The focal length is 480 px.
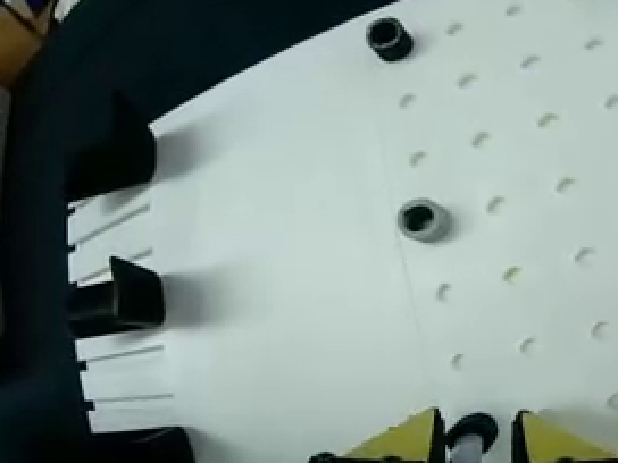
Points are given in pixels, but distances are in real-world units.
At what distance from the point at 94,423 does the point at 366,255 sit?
7.18 inches

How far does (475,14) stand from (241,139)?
94 mm

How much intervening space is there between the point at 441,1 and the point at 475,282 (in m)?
0.093

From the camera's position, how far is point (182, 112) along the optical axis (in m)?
0.202

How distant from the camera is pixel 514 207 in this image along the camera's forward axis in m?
0.120

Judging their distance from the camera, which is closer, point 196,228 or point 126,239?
point 196,228

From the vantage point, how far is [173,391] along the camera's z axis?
7.32 inches

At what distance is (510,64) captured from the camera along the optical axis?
0.414ft

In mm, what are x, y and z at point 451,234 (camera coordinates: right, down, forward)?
(39, 1, 129)

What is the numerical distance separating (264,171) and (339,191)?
0.108ft

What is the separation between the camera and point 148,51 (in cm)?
24.3

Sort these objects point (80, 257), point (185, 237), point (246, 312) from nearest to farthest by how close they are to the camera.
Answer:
1. point (246, 312)
2. point (185, 237)
3. point (80, 257)

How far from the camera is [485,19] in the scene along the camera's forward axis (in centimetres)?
13.2

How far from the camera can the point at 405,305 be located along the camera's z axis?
0.441 feet

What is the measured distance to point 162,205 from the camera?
200mm

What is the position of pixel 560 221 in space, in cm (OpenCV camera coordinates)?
(6.5, -0.3, 11.3)

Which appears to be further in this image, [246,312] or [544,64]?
[246,312]

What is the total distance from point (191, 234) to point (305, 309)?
0.061 m

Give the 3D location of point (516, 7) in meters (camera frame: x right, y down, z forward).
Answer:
(0.060, -0.071, 0.127)

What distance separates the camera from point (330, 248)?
15.0 cm

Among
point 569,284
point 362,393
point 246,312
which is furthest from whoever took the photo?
point 246,312

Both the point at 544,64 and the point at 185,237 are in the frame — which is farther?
the point at 185,237
